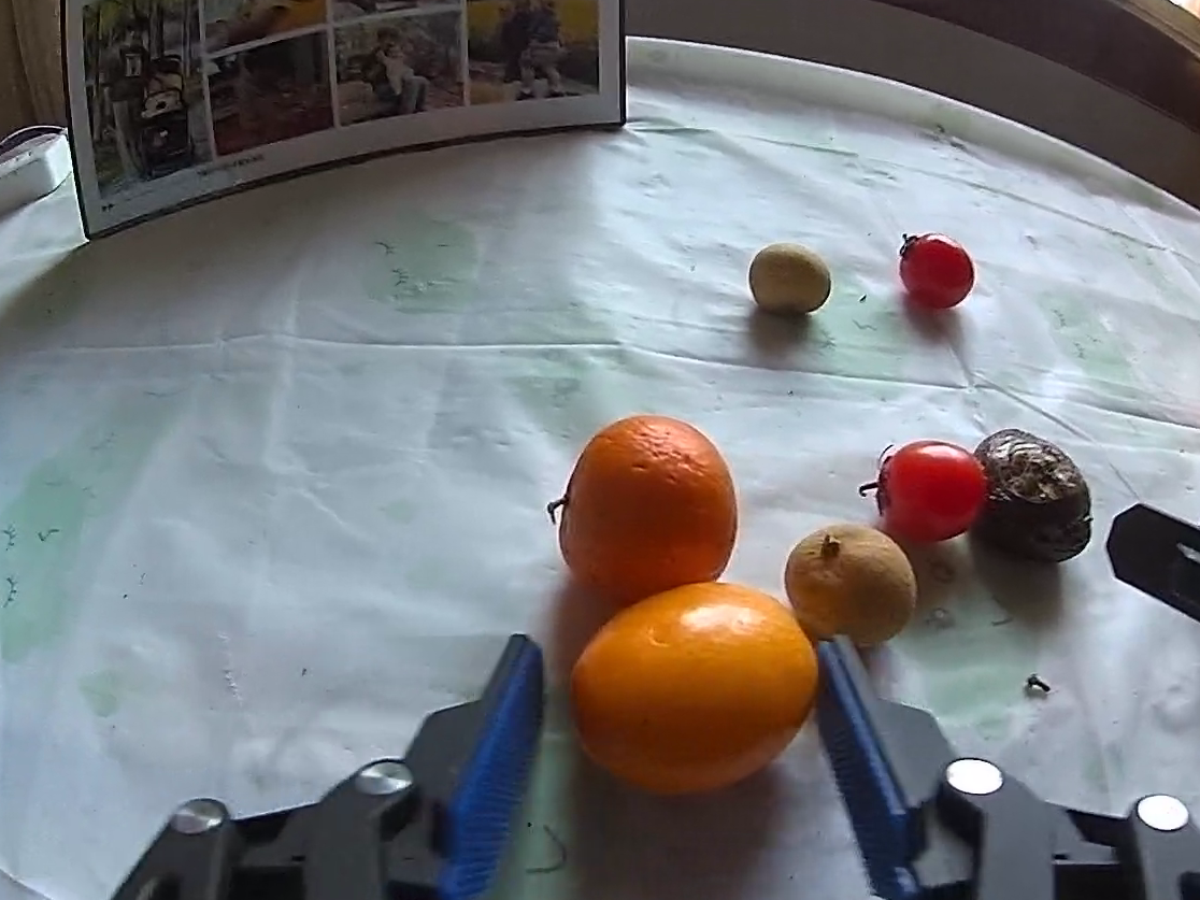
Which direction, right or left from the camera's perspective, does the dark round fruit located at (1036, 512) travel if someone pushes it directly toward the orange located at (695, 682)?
left
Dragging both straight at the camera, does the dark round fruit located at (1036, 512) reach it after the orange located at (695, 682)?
yes
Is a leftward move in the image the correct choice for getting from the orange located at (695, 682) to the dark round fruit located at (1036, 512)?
no
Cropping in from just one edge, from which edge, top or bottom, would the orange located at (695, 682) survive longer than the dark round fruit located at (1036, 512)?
top
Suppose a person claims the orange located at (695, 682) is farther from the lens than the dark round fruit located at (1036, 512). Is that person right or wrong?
wrong
